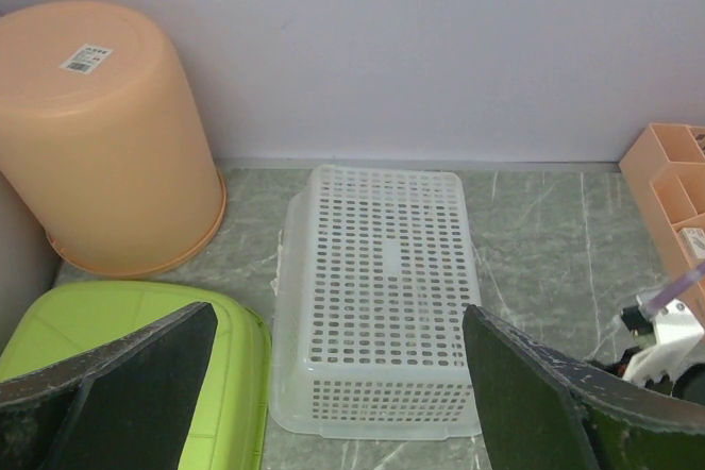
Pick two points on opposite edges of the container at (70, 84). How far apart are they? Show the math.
Physical size ≈ 21.6 cm
Edge pixels: (15, 189), (185, 76)
Apparent size = sqrt((185 - 15)^2 + (189 - 76)^2) = 204 px
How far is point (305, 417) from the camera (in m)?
0.495
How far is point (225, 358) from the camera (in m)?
0.469
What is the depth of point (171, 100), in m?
0.482
